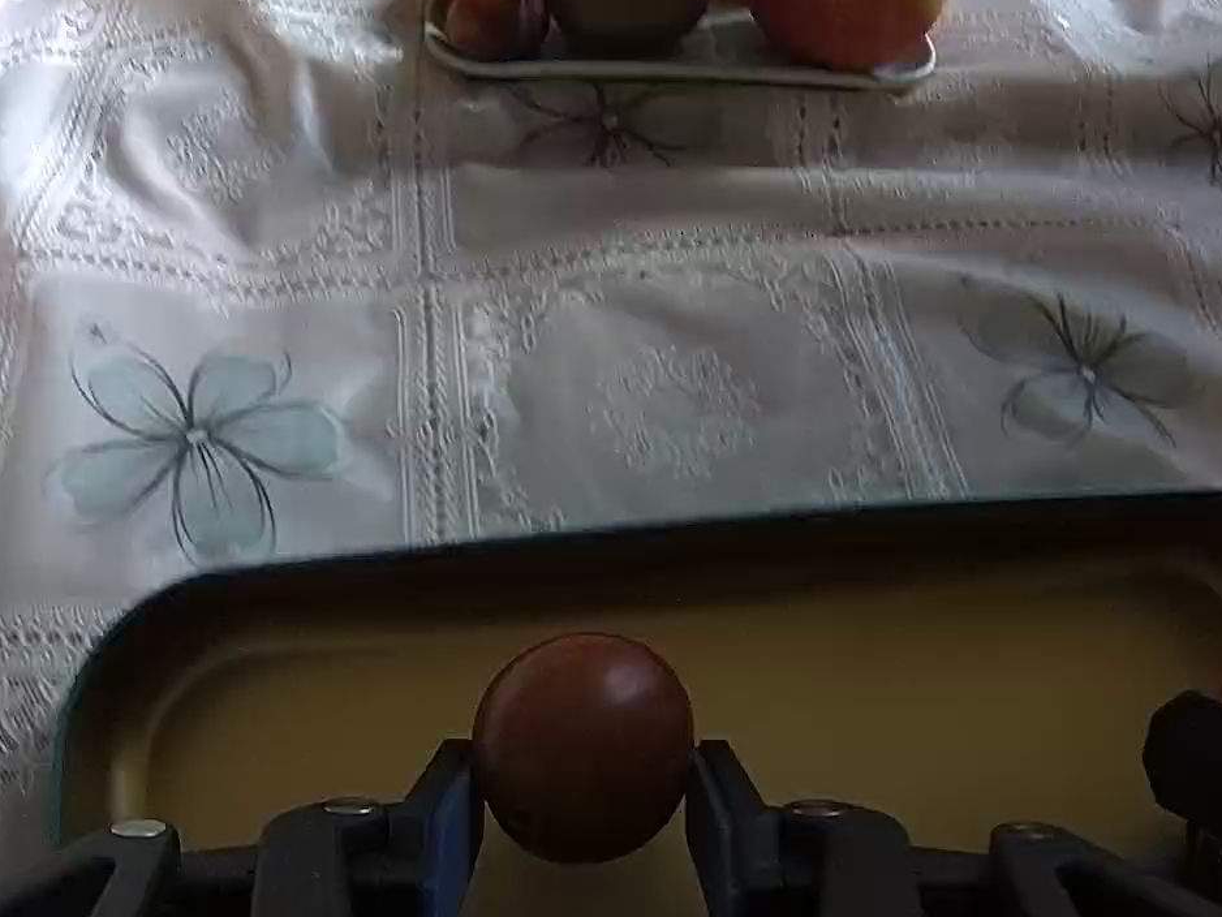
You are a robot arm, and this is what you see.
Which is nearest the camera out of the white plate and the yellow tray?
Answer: the yellow tray
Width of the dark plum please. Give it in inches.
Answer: approx. 1.3 inches
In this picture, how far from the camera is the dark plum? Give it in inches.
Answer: approx. 5.3 inches
